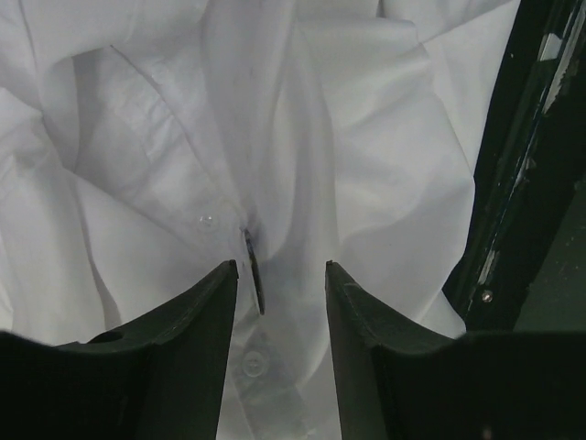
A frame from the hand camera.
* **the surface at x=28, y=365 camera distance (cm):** 3.7
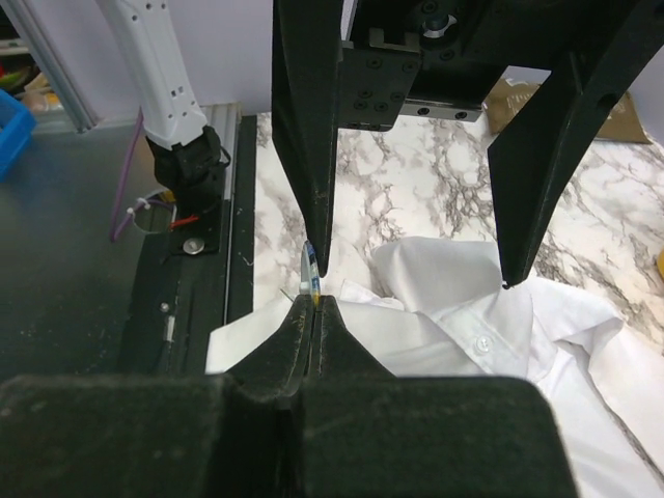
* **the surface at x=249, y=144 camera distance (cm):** 76.1
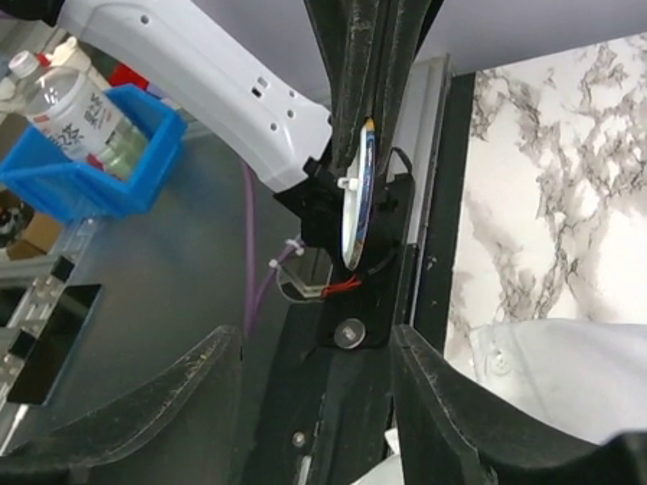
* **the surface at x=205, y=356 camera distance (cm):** 11.8
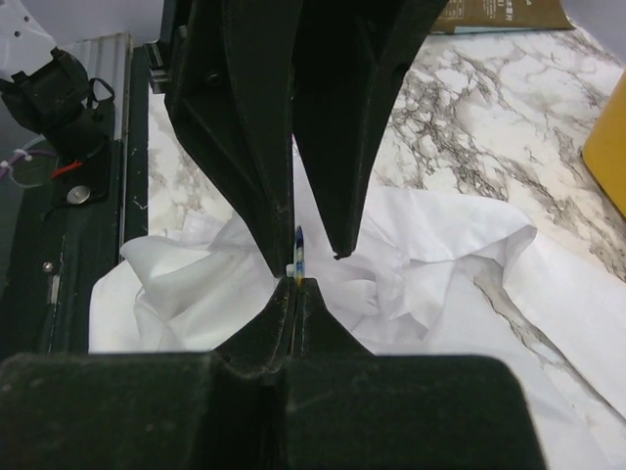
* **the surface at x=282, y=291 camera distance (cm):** 12.7
